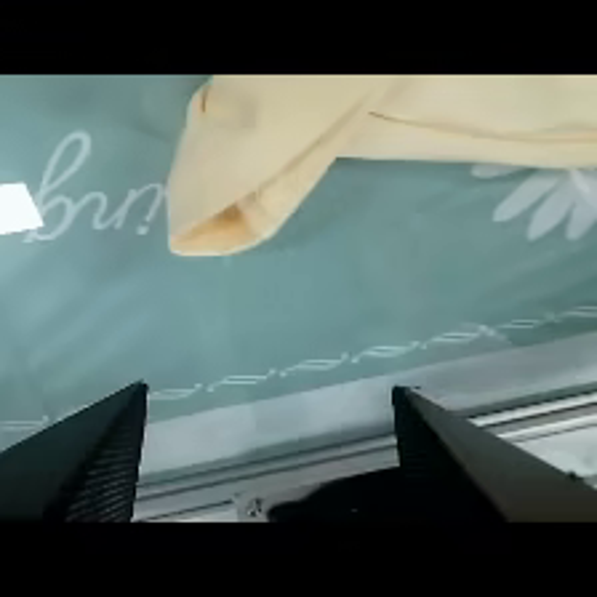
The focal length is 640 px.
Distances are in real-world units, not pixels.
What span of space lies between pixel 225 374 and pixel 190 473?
9.0cm

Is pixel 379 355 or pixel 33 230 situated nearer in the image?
pixel 33 230

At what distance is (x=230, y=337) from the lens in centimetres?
28.4

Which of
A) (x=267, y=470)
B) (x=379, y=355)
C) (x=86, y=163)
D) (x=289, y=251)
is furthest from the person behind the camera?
(x=267, y=470)

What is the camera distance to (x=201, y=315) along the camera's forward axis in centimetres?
27.1

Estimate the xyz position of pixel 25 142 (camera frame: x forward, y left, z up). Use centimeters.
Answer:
(19.9, 7.9, 5.2)

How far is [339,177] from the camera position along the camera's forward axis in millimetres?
231

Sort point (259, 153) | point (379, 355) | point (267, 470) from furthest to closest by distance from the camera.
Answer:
1. point (267, 470)
2. point (379, 355)
3. point (259, 153)

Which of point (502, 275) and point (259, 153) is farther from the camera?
point (502, 275)

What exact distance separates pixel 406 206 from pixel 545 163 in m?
0.054

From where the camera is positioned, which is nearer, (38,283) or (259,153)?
(259,153)

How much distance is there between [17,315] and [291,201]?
0.127 m

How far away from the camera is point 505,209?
0.260 meters

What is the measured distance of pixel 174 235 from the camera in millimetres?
188

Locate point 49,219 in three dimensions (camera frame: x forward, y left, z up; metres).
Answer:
(0.221, 0.079, 0.031)

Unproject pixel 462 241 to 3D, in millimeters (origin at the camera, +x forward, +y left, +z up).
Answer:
(269, -77, 28)

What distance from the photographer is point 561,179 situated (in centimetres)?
25.5

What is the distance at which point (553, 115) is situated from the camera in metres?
0.227

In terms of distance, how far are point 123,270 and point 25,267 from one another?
3.5 cm

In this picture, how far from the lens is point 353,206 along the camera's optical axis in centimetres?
24.3

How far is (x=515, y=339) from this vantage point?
33.0cm

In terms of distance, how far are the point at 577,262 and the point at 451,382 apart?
9.2 centimetres
